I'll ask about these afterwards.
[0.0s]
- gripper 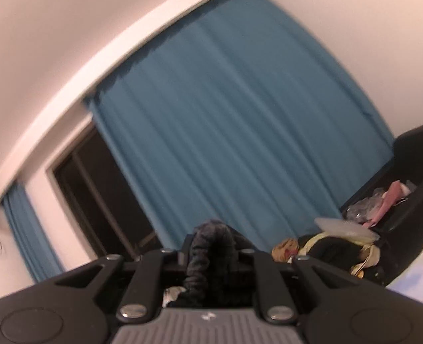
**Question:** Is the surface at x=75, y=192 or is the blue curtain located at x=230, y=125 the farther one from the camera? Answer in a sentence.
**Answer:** Depth comparison of the surface at x=75, y=192 and the blue curtain located at x=230, y=125: the farther is the surface at x=75, y=192.

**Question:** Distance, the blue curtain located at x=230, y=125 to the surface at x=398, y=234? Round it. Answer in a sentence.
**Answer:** A string stretched from the blue curtain located at x=230, y=125 to the surface at x=398, y=234 would measure 4 feet.

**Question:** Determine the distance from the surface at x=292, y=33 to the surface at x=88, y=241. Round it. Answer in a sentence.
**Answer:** The vector from the surface at x=292, y=33 to the surface at x=88, y=241 has a length of 8 feet.

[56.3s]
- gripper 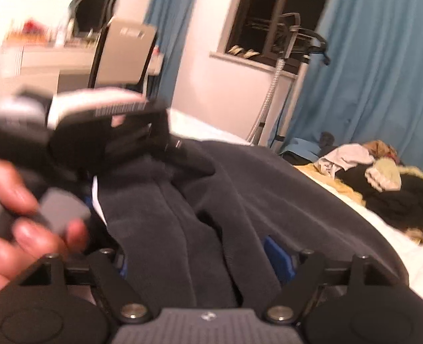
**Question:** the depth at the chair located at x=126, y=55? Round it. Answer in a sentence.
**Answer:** The z-distance from the camera to the chair located at x=126, y=55 is 4 feet.

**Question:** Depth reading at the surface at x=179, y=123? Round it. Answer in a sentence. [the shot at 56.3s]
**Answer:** From where the picture was taken, the surface at x=179, y=123 is about 2 feet away.

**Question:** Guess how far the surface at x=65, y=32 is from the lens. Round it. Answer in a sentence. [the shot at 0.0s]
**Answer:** The distance from the camera to the surface at x=65, y=32 is 4 feet.

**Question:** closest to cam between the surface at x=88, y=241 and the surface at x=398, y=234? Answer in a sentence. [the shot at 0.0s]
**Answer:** Between the surface at x=88, y=241 and the surface at x=398, y=234, the one that comes first in depth is the surface at x=398, y=234.

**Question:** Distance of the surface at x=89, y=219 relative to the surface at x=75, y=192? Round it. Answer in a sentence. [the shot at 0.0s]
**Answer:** A straight line from the surface at x=75, y=192 to the surface at x=89, y=219 would be 1 foot long.

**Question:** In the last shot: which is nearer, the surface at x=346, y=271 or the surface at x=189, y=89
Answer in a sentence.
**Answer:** Of the surface at x=346, y=271 and the surface at x=189, y=89, the lower depth value goes to the surface at x=346, y=271.

